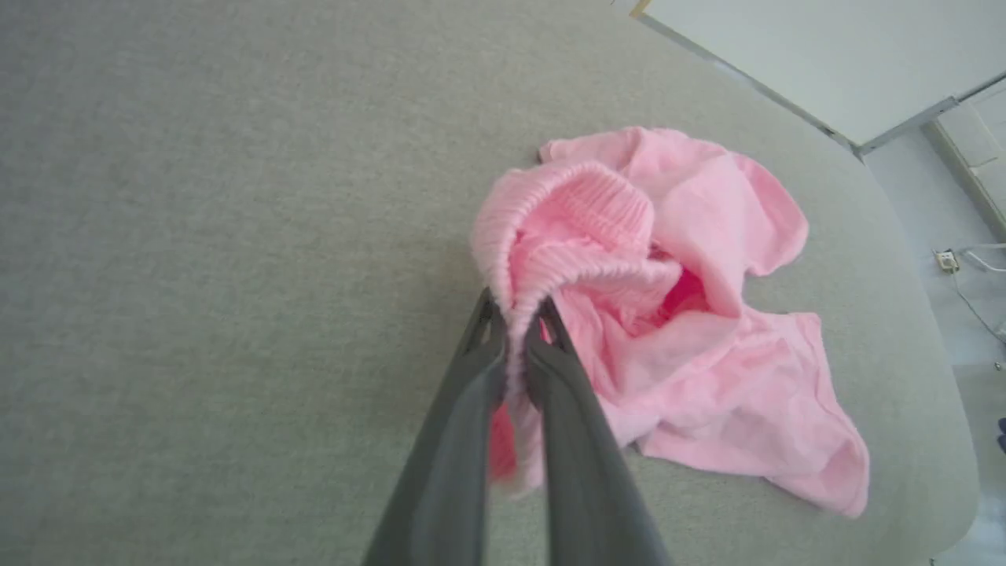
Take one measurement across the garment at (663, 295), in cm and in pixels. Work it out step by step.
True size ≈ 20.1 cm
Opposite edges: (646, 129), (682, 463)
Apparent size = √((682 − 646)² + (463 − 129)²) = 336 px
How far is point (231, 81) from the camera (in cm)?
16.9
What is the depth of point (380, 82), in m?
0.20
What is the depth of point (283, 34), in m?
0.19
